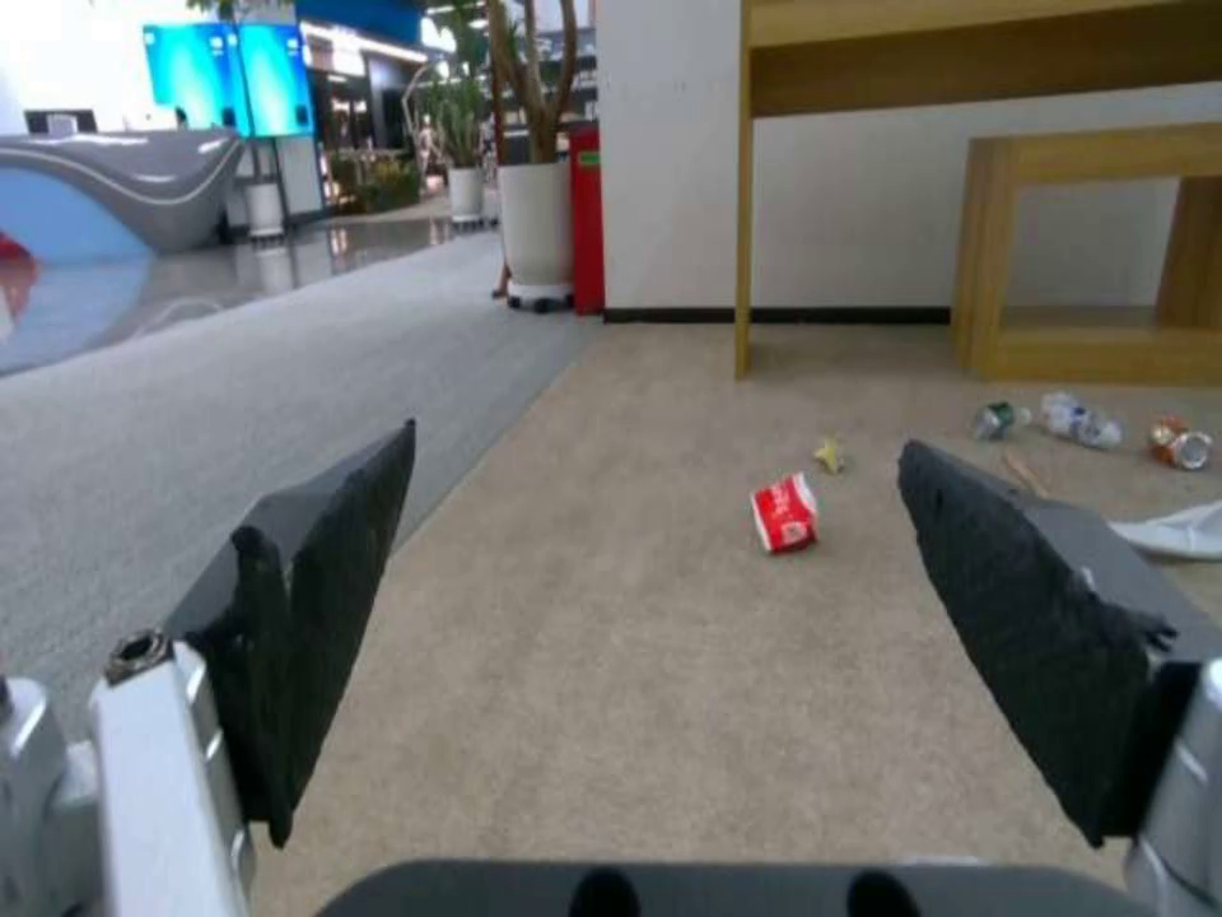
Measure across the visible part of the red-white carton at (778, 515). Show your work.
True span: about 10.3 cm
Edges: (755, 522), (817, 505)
Apparent span = sqrt((817 - 755)^2 + (522 - 505)^2) = 64 px
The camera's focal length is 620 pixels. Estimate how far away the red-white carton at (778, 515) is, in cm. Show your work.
Depth = focal length * true span / apparent span = 620 * 10.3 / 64 = 99.8 cm
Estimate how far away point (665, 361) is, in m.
1.962
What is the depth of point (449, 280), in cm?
359.5
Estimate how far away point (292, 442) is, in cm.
159.1
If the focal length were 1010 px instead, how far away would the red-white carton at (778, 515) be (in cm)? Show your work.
Depth = focal length * true span / apparent span = 1010 * 10.3 / 64 = 162.5 cm
